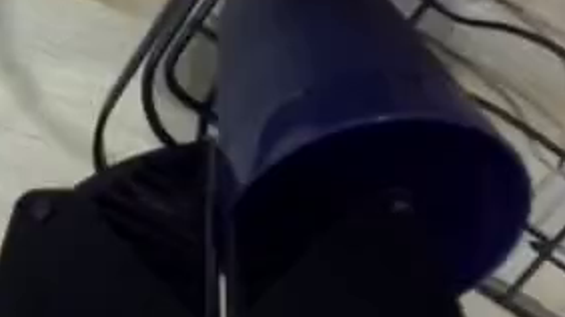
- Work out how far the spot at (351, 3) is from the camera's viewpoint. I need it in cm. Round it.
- approx. 20 cm
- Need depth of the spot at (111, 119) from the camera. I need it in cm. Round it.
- approx. 29 cm
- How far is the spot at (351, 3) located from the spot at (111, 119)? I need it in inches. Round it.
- approx. 5 in
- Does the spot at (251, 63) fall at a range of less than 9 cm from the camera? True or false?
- false
